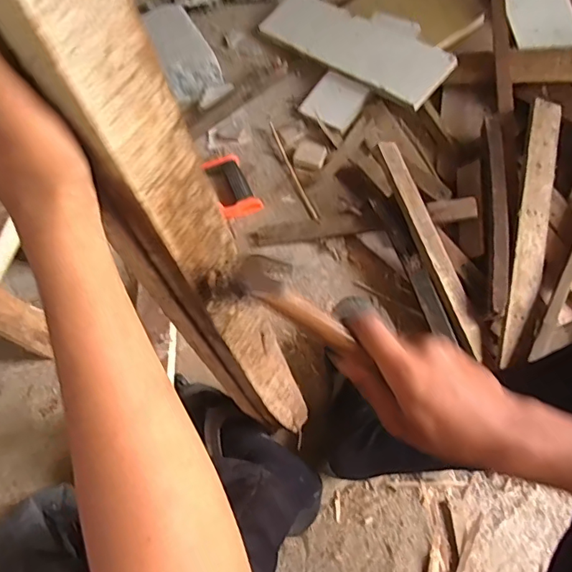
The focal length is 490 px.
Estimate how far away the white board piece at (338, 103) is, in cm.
94.2
